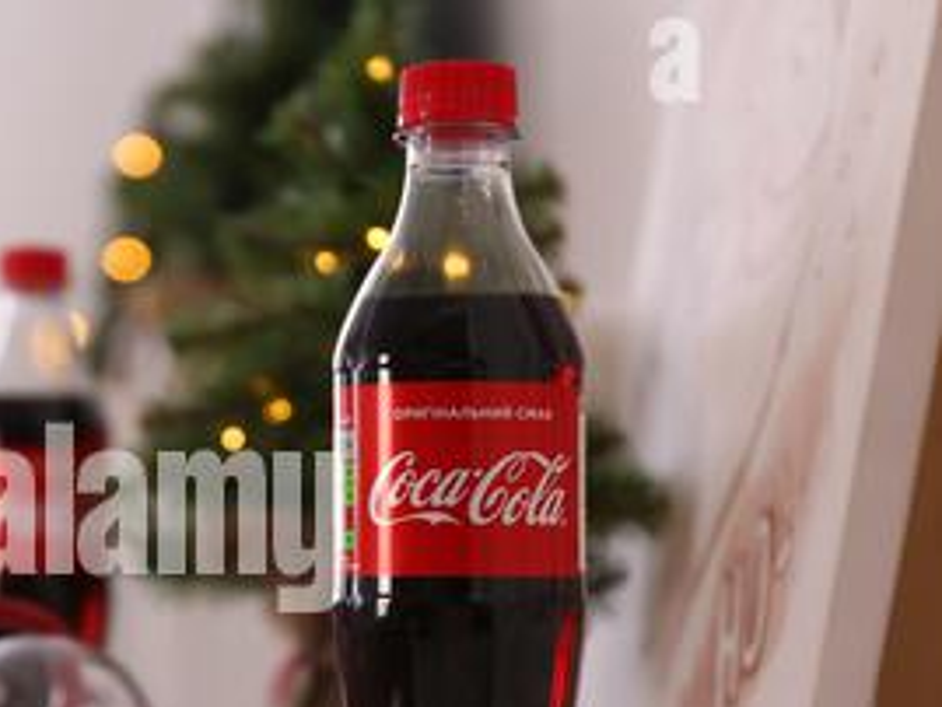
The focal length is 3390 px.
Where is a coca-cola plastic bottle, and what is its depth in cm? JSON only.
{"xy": [460, 561], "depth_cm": 88.8}
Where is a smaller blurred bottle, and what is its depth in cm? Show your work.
Location: (22, 425)
Edges: (22, 246), (36, 603)
Apparent size = √((36 - 22)² + (603 - 246)²) = 357 px
Real size ≈ 13.8 cm
Distance = focal length · real size / apparent size = 3390 · 13.8 / 357 = 131.0 cm
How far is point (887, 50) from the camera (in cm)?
96.7
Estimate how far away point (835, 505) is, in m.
0.959
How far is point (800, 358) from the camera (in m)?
1.014
